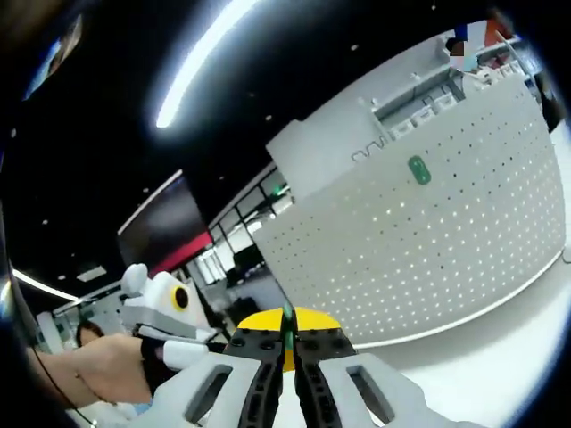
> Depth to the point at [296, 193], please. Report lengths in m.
3.081 m
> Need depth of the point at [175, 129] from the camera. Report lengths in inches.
76.6 in
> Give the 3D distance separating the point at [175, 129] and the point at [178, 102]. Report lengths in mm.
844 mm
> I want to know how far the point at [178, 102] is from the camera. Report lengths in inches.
49.7 in
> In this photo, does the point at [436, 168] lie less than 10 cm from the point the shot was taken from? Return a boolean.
false
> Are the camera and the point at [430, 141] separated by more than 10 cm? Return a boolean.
true
